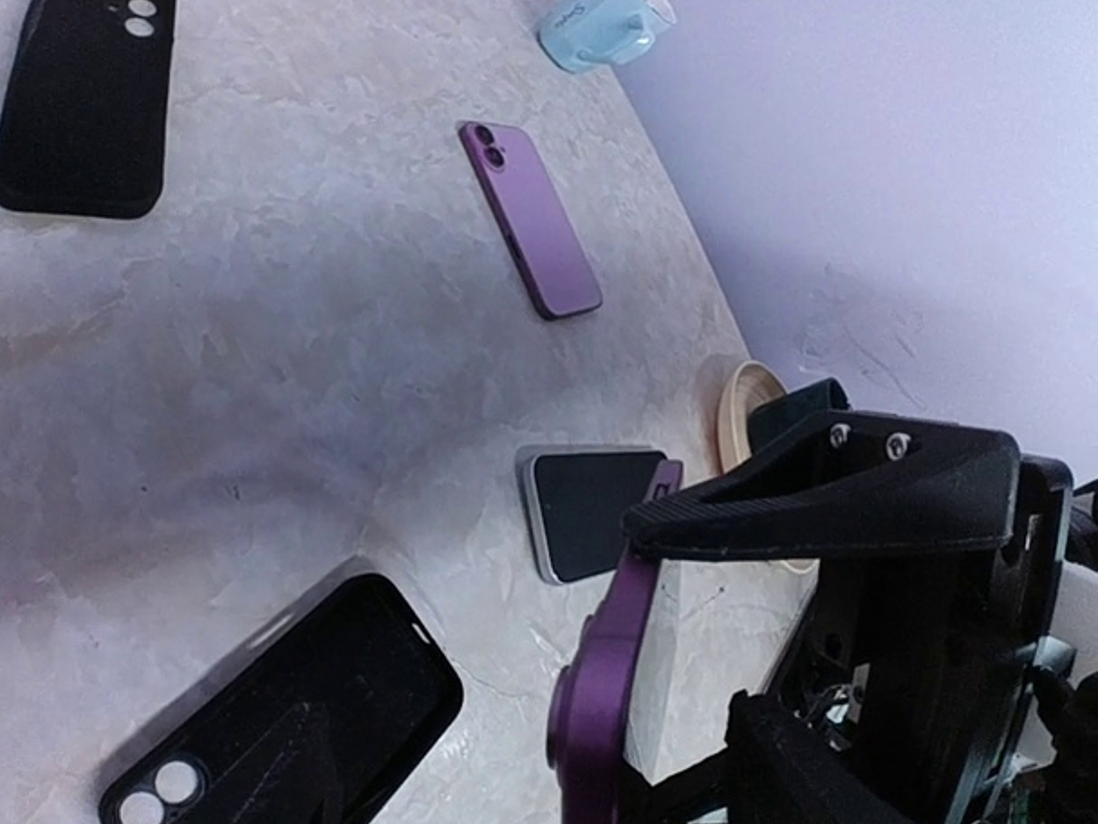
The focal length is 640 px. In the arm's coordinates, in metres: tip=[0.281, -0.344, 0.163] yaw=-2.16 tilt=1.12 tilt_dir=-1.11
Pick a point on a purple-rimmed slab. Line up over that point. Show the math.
Purple-rimmed slab: pixel (591, 745)
Where the gripper would land: (530, 734)
Error right in the image ≈ -0.004 m
Error up in the image ≈ -0.001 m
Image right, in the arm's axes = (cos(yaw), sin(yaw)) = (cos(-2.16), sin(-2.16)) = (-0.556, -0.831)
Image up, in the arm's axes = (-sin(yaw), cos(yaw)) = (0.831, -0.556)
Move = error right × image right + error up × image up = -0.004 × (-0.556, -0.831) + (-0.001) × (0.831, -0.556) = (0.001, 0.004) m
Goal = tip + move = (0.281, -0.344) + (0.001, 0.004) = (0.282, -0.340) m
Length of the move = √(0.001² + 0.004²) = 0.004 m
Already lined up (within 0.02 m)? 0.004 < 0.02, so yes
